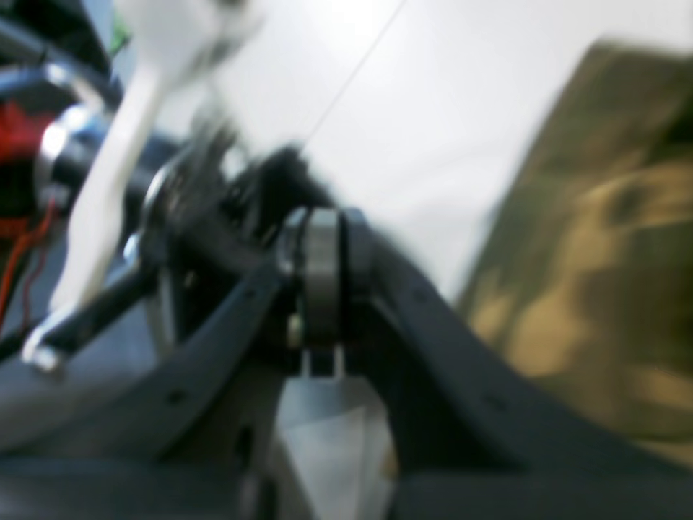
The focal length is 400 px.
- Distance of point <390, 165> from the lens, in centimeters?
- 22 cm
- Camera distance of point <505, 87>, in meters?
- 0.19 m
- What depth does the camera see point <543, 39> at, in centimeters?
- 18 cm
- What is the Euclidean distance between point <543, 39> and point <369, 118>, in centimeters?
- 10 cm
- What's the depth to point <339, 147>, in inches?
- 10 in
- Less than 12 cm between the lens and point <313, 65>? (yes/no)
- No
